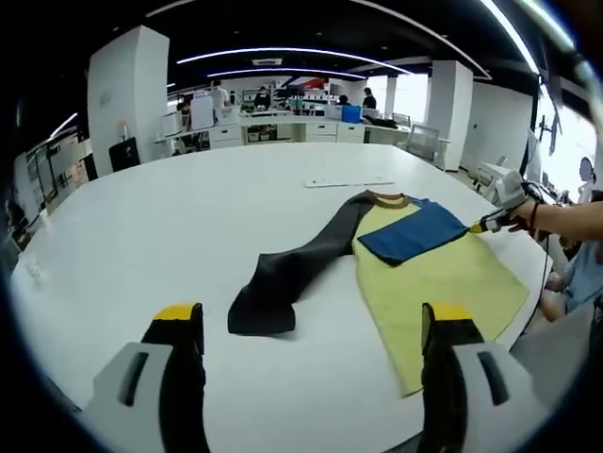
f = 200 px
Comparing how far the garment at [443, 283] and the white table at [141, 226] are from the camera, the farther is the white table.
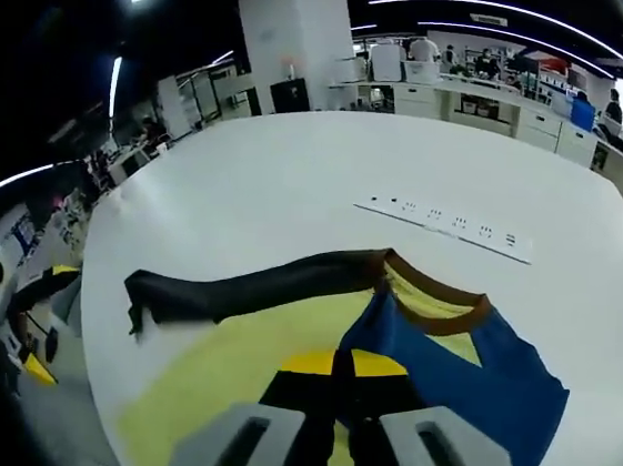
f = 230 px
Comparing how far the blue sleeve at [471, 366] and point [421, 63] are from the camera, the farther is point [421, 63].
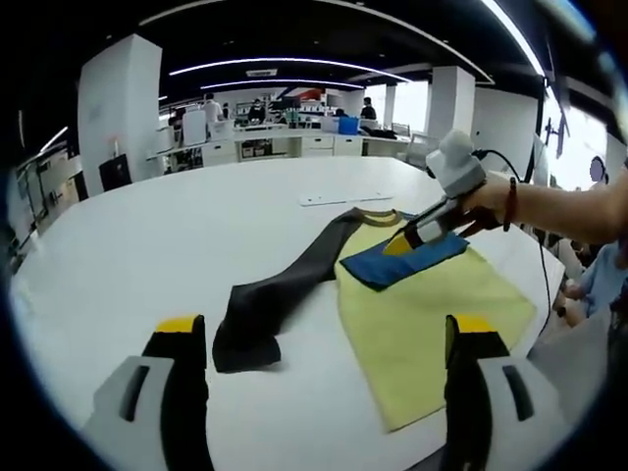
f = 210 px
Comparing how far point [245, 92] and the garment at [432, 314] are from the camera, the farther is point [245, 92].
